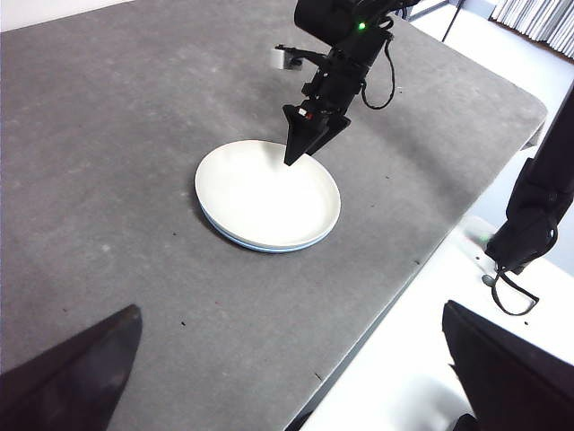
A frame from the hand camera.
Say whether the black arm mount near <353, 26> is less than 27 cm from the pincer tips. no
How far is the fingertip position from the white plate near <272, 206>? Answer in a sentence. Right now, the white plate near <272, 206> is 44.9 cm from the gripper tips.
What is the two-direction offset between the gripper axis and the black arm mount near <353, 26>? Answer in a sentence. In the gripper's own frame, pointing the fingers straight at the black arm mount near <353, 26> calls for a shift of 6.9 cm to the right and 11.1 cm up.
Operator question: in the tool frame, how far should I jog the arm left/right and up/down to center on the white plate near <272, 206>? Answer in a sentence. The alignment correction needed for the white plate near <272, 206> in the gripper frame is 3.1 cm to the left and 11.5 cm down.
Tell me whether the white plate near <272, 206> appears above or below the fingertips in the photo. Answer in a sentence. In the photo, the white plate near <272, 206> is above the fingertips.
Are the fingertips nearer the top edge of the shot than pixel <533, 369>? Yes.
